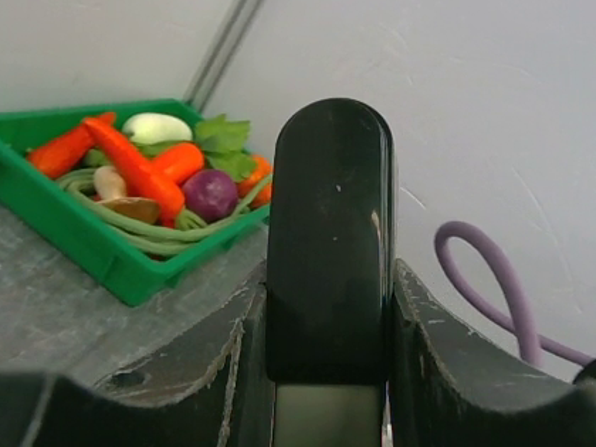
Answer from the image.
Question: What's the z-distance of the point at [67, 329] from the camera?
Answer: About 0.485 metres.

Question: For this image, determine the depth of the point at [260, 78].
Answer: About 0.835 metres.

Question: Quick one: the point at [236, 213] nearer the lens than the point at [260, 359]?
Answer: No.

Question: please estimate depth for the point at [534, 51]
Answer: About 0.650 metres.

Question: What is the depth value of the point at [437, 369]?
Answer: About 0.079 metres.

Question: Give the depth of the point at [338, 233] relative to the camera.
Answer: About 0.119 metres.

